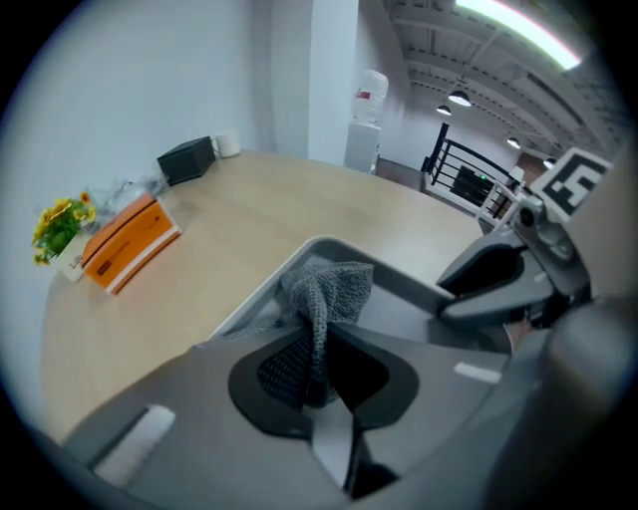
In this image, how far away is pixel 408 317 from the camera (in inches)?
4.81

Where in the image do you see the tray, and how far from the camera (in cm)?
(399, 281), 13.6 cm

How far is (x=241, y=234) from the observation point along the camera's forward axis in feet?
0.672

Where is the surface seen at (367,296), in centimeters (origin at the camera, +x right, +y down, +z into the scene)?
(4.1, 3.7, 12.1)

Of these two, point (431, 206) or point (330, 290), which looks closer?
point (330, 290)

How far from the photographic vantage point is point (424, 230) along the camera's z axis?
0.772ft

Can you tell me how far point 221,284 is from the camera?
0.151 metres

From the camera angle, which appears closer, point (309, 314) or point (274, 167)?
point (309, 314)

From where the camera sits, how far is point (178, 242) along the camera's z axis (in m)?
0.187

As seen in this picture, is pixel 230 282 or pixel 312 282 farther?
pixel 230 282

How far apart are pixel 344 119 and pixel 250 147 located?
746 mm

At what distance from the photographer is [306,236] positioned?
0.208m

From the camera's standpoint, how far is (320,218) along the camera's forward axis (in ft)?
0.775

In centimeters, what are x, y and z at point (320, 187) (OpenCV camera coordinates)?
(0.3, -14.0, 31.0)

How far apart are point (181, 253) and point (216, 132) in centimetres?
68.5

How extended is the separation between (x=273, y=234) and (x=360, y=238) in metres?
0.124

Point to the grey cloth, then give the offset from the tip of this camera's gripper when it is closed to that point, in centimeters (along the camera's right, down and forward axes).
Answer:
(329, 287), offset (0.0, -2.6, 0.4)

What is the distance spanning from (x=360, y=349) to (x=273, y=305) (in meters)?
0.086

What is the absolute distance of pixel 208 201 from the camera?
0.869ft
